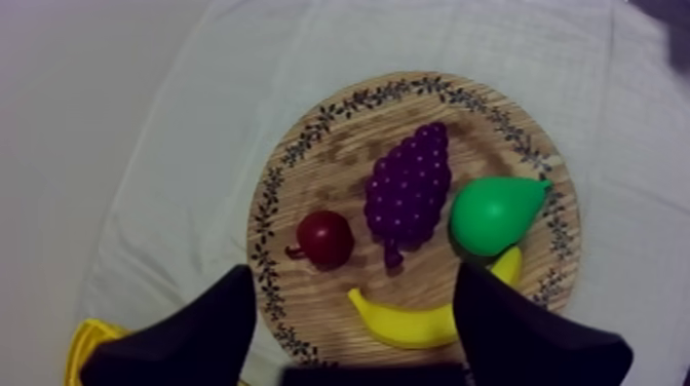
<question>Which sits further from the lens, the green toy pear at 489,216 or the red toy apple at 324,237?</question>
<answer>red toy apple</answer>
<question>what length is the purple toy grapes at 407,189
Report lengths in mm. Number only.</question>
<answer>128</answer>
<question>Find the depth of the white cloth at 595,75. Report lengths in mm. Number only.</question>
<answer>341</answer>
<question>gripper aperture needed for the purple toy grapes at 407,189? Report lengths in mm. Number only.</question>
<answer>67</answer>
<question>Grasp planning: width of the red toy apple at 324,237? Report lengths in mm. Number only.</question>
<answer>53</answer>
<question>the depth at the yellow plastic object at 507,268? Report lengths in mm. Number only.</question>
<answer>308</answer>
